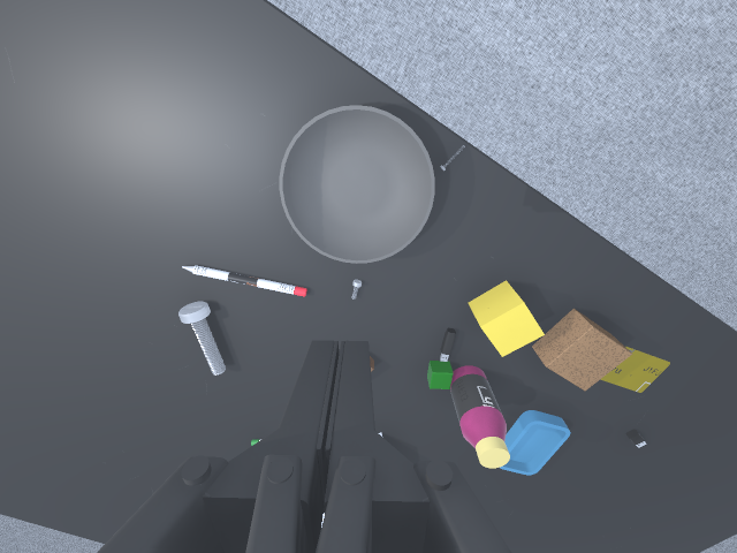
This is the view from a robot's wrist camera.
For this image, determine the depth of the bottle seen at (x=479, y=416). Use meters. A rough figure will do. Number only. 0.35
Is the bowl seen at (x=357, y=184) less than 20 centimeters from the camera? No.
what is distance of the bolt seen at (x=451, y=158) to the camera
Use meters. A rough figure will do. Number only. 0.30
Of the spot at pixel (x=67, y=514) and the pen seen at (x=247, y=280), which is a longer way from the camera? spot at pixel (x=67, y=514)
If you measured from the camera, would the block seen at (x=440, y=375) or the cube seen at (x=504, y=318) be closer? cube
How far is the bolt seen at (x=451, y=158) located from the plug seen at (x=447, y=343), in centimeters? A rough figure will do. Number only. 20
